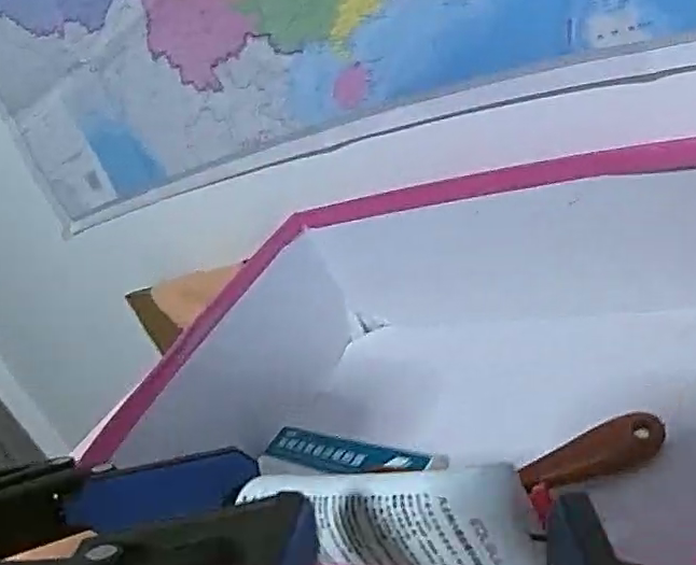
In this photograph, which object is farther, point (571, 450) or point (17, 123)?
point (17, 123)

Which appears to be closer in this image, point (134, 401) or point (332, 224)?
point (134, 401)

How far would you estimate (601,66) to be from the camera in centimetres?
33.3

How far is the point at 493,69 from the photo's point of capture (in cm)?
37.2

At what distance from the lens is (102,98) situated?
23.64 inches

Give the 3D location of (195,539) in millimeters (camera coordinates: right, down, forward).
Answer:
(-33, 52, 128)

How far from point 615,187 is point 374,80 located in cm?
18.3

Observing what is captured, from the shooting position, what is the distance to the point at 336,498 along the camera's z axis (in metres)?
0.144

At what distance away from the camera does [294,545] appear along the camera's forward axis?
9.9cm

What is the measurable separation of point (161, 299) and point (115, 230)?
0.413 feet

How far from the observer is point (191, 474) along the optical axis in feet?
0.620

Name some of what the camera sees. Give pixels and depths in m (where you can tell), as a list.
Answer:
- box (520, 180): 0.340 m
- tube (411, 520)

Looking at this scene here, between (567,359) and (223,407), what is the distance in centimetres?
19.9

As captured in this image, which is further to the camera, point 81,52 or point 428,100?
point 81,52

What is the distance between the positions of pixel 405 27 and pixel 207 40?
0.175 metres

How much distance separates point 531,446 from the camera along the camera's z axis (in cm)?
31.2

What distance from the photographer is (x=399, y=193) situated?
38.8 centimetres

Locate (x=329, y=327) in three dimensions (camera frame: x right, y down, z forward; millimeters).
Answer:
(-13, 31, 458)
